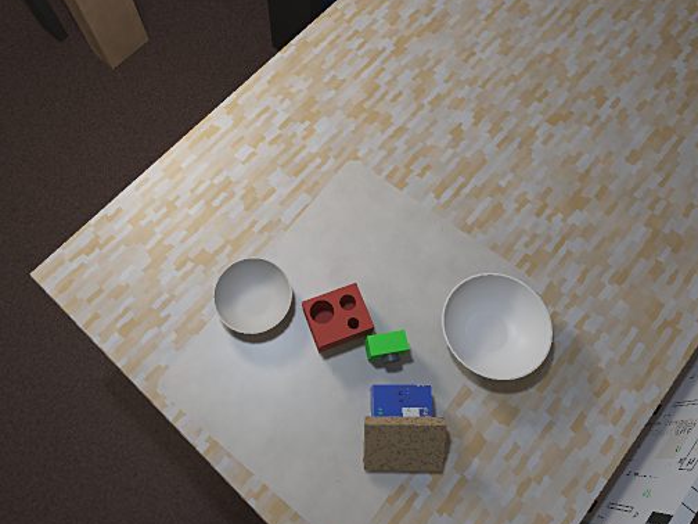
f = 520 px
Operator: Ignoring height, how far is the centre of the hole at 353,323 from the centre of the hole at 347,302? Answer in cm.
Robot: 4cm.
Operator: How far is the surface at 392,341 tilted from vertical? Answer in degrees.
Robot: 90°.
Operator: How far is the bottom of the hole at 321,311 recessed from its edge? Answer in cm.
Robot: 5cm.
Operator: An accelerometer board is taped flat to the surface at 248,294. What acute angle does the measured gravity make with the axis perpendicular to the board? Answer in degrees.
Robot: 0°.
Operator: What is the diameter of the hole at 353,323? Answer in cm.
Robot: 2cm.
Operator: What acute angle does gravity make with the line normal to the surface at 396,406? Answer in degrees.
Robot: 0°.
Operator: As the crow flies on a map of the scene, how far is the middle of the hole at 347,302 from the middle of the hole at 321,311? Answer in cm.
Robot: 5cm.
